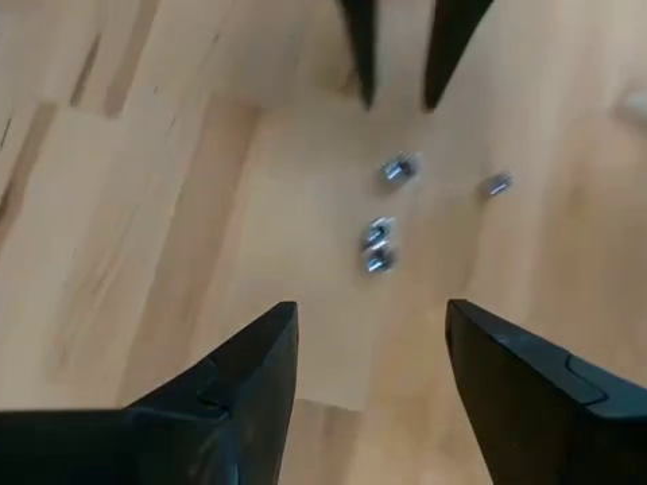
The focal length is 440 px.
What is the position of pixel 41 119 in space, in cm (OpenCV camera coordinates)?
(-15.5, -6.8, 24.2)

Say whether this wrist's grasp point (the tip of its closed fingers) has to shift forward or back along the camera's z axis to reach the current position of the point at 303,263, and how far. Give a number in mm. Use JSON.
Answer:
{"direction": "forward", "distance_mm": 144}

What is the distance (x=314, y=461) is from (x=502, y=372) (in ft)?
0.637

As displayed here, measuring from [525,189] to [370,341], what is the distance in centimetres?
14.2

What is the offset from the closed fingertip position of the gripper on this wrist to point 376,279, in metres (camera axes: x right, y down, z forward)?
(0.019, 0.003, 0.149)

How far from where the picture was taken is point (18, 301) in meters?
0.229

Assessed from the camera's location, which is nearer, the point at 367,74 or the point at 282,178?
the point at 367,74

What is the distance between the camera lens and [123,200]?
0.243 m

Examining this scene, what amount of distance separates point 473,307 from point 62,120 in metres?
0.244

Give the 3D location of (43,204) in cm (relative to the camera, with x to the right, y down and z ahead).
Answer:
(-15.0, -2.1, 23.6)

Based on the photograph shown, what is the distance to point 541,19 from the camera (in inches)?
11.75

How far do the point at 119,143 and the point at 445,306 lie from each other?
0.693ft

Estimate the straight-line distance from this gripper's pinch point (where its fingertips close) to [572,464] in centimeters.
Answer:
5.6

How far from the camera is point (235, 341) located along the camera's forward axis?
8.2 cm

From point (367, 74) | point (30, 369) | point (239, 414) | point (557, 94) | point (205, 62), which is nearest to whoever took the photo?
point (239, 414)

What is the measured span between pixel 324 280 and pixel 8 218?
6.78 inches

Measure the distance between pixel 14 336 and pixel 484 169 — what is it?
11.20 inches

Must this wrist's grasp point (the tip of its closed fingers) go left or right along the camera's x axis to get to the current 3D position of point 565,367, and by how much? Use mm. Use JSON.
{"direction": "right", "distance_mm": 26}

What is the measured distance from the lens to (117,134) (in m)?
0.247

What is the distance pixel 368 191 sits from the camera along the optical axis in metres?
0.264

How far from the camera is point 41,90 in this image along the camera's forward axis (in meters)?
0.244

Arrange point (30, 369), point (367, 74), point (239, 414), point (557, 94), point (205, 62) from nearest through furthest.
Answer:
point (239, 414) < point (367, 74) < point (30, 369) < point (205, 62) < point (557, 94)

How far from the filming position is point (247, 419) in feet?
0.215

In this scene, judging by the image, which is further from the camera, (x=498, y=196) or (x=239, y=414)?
(x=498, y=196)

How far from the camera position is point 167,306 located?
0.785 ft

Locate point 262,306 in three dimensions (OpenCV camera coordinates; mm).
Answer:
(-34, 36, 247)
